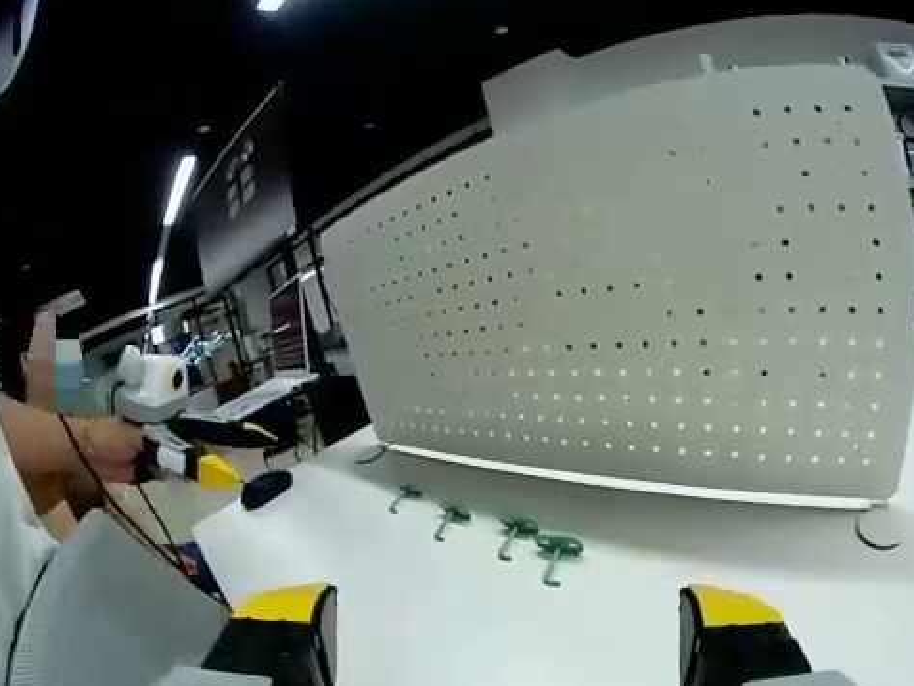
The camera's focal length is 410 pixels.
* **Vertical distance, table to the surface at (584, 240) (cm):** 25.1
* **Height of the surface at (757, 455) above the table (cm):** 5.1
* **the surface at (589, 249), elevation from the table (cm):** 24.2
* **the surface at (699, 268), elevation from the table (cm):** 21.5
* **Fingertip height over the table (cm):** 14.7
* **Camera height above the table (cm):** 24.1
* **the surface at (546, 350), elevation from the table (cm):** 15.2
